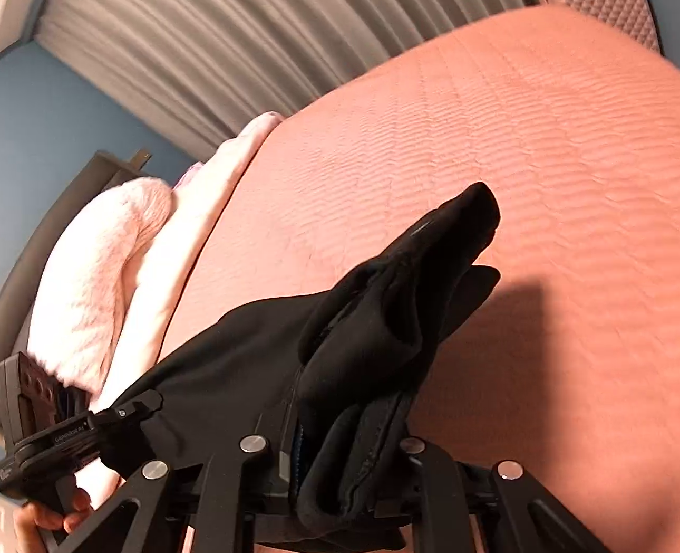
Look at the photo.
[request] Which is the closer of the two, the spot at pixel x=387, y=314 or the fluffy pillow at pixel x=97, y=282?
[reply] spot at pixel x=387, y=314
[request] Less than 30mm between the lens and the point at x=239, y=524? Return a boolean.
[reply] false
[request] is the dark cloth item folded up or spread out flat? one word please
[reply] folded
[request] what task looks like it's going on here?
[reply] it looks like a piece of black clothing is being handled or folded over a bed with grippers.
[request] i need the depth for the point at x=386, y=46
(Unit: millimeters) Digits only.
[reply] 1070
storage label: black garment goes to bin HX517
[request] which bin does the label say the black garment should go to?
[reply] the label says it should go to bin HX517.
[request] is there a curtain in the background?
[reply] yes, there's a grey curtain behind the bed.
